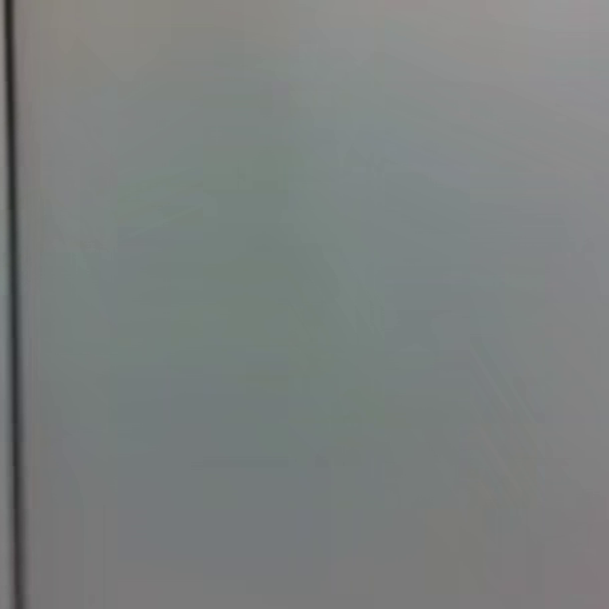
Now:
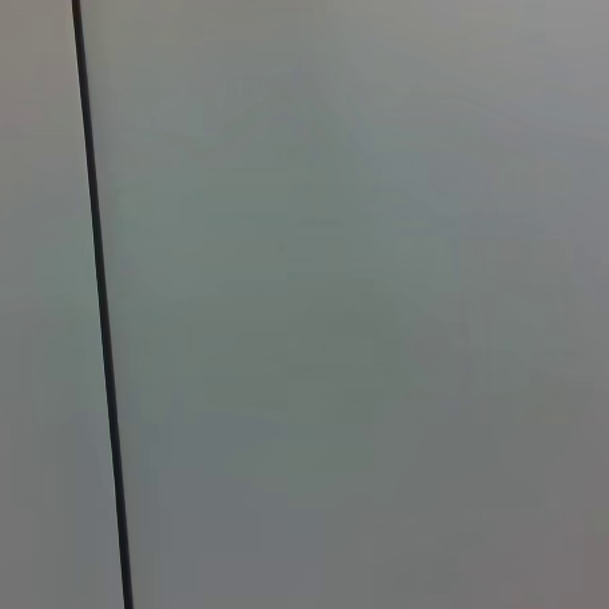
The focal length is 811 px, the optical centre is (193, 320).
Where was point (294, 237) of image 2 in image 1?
[237, 301]
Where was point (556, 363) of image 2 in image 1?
[491, 466]
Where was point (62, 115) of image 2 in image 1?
out of view
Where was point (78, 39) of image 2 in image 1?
[8, 28]
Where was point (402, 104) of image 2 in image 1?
[369, 161]
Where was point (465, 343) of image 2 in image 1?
[404, 437]
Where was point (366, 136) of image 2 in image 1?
[327, 193]
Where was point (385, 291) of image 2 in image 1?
[328, 373]
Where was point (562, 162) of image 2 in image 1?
[523, 246]
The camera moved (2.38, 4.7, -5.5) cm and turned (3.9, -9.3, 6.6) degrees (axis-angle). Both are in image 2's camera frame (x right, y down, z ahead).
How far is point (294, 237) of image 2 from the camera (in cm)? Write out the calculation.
Match in image 1: (237, 301)
Lens distortion: small
With the camera's turn undone = (237, 301) rotated by (-3.9, 9.3, -6.6) degrees = (372, 344)
Parallax in y = 344 − 237 = 107 px
Pixels from centre = 344 − 320 = 24 px
Depth = (focal length × move down − pixels from centre × move ahead) ÷ parallax = (811 × 4.7 − 24 × (-5.5)) ÷ 107 = (3811.7 − (-132)) ÷ 107 = 3943.7 ÷ 107 = 36.9 cm
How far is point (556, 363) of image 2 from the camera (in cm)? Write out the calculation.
Match in image 1: (491, 466)
Lens distortion: small
With the camera's turn undone = (491, 466) rotated by (-3.9, 9.3, -6.6) degrees = (677, 491)
Parallax in y = 491 − 363 = 128 px
Pixels from centre = 491 − 320 = 171 px
Depth = (focal length × move down − pixels from centre × move ahead) ÷ parallax = (811 × 4.7 − 171 × (-5.5)) ÷ 128 = (3811.7 − (-940.5)) ÷ 128 = 4752.2 ÷ 128 = 37.1 cm
